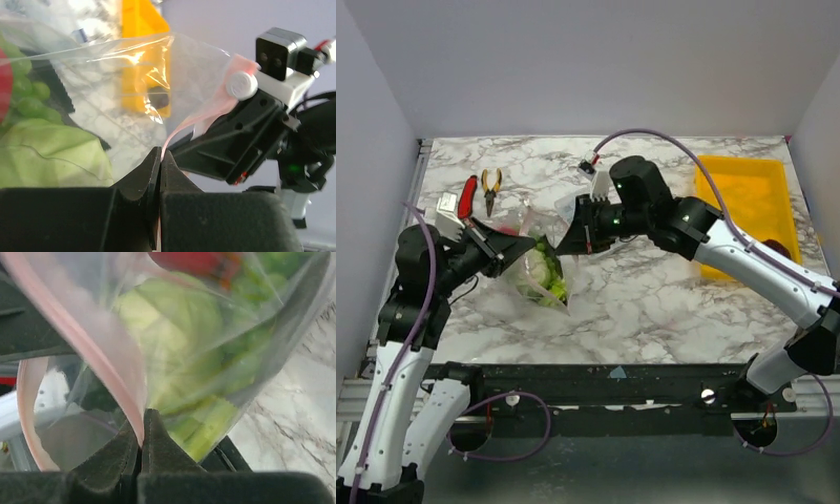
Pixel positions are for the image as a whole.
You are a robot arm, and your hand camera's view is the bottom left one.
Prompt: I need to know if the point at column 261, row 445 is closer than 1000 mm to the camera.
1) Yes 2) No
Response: 1)

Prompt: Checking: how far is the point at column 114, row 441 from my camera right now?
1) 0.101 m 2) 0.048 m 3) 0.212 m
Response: 1)

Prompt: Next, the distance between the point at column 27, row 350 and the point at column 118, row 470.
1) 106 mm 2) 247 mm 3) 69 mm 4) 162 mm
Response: 1)

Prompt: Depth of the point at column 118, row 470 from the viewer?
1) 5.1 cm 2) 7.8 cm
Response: 2)

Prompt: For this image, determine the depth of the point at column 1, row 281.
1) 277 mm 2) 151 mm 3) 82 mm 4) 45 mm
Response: 2)

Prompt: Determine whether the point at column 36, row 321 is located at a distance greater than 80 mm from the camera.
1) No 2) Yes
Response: 2)

